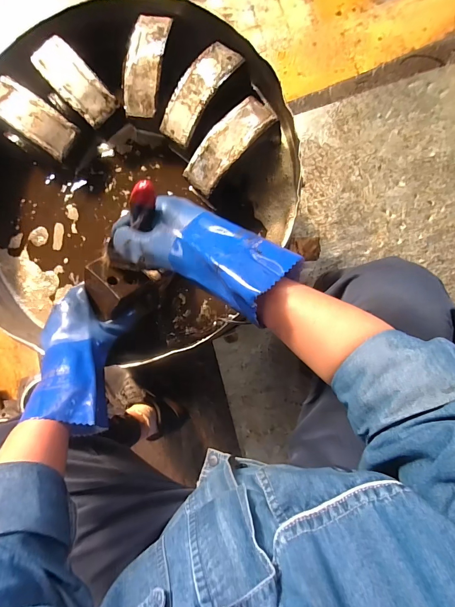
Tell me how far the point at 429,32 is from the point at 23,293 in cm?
121.8

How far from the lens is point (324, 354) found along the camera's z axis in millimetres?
302

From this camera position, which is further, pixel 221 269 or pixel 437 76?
pixel 437 76

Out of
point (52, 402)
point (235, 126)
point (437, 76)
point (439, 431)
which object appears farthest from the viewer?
point (437, 76)

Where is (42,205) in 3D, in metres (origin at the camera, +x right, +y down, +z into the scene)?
(-0.352, -0.187, 0.608)

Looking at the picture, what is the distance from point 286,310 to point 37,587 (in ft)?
1.00

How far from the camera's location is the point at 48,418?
368 millimetres

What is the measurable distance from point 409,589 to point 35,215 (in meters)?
0.71

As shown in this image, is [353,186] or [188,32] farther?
[353,186]

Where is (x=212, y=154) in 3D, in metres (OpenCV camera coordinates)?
(-0.023, -0.229, 0.494)

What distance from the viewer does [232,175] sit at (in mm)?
565

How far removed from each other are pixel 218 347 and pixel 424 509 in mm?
687

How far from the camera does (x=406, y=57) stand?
2.843 ft

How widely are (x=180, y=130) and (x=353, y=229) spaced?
0.53 meters

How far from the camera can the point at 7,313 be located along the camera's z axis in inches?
22.76

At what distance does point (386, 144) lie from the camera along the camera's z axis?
0.85m

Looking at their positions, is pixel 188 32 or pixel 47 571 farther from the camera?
pixel 188 32

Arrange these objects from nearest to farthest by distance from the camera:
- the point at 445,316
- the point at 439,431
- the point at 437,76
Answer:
the point at 439,431
the point at 445,316
the point at 437,76

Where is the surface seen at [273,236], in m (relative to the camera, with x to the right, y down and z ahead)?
(0.080, -0.117, 0.558)

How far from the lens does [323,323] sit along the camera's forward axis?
29.9 centimetres

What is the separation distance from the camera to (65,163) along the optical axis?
1.933 feet

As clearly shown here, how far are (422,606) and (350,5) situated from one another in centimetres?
128.4

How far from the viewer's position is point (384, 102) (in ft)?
2.77
